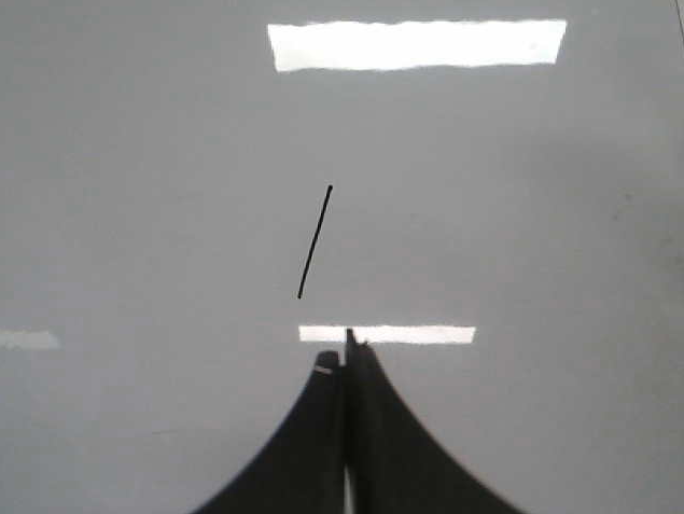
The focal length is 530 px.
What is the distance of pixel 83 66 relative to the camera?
442 mm

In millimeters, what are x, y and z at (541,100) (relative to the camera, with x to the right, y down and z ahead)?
(162, -127, 433)

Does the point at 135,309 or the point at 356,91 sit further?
the point at 356,91

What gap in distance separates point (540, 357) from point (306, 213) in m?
0.201

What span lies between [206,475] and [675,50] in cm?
49.7

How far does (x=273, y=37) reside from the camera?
447mm

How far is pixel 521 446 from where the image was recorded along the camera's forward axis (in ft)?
1.218

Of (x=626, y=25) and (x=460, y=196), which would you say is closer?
(x=460, y=196)

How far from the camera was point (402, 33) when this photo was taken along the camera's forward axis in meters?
0.447

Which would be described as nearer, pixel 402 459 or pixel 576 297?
pixel 402 459

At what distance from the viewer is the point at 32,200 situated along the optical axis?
414 mm

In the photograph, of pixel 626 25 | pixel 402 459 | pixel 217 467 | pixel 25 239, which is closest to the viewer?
pixel 402 459

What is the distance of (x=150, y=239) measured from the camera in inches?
15.97

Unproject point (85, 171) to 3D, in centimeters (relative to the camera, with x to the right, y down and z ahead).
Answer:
(-20.2, -6.7, 41.9)

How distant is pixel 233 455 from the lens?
1.215ft

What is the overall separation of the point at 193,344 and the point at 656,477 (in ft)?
1.092

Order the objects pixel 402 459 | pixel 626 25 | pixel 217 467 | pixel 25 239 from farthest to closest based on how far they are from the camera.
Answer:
pixel 626 25, pixel 25 239, pixel 217 467, pixel 402 459

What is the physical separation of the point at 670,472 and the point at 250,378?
0.968 feet

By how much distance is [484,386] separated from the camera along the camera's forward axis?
38.1 centimetres

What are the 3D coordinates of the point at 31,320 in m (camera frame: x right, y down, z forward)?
(-0.227, 0.046, 0.392)

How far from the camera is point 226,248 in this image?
0.404 m

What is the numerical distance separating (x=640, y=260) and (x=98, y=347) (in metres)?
0.404

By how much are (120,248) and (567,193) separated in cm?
34.6
